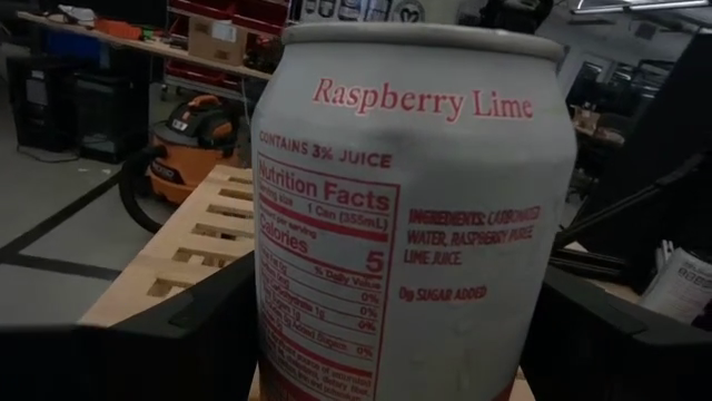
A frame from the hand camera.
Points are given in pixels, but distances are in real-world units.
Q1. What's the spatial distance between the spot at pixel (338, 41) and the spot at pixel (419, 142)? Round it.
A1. 1 in

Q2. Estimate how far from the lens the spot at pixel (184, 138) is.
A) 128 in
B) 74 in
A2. B

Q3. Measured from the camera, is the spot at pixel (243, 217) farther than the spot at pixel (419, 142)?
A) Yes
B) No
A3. A

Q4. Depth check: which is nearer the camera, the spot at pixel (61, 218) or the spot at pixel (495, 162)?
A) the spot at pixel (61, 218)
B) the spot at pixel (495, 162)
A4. B

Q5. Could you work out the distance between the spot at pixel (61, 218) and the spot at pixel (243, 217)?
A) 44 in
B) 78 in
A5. B

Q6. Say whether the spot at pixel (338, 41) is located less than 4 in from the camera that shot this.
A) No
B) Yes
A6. B

